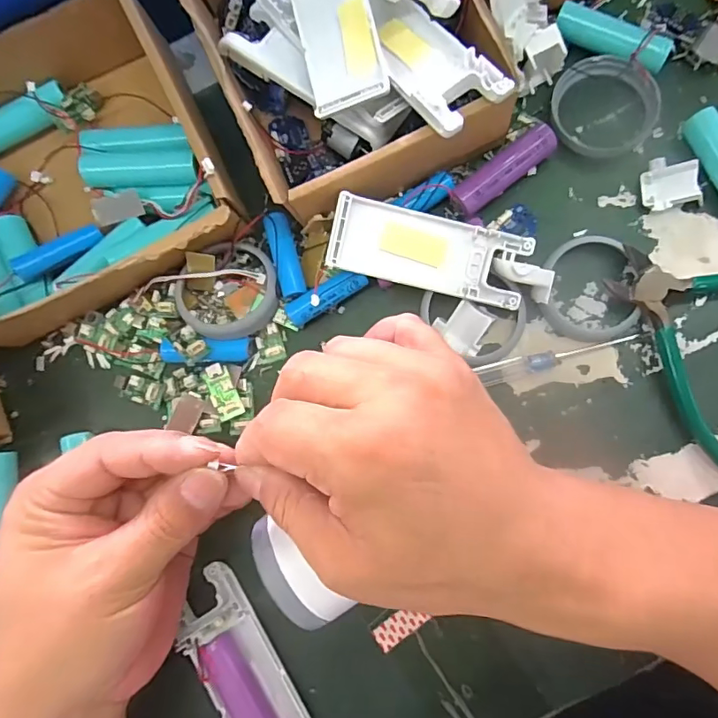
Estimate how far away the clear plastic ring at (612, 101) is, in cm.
28.9
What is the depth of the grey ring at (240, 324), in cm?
28.5
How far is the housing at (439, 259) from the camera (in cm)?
27.2
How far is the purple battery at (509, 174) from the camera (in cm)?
28.6
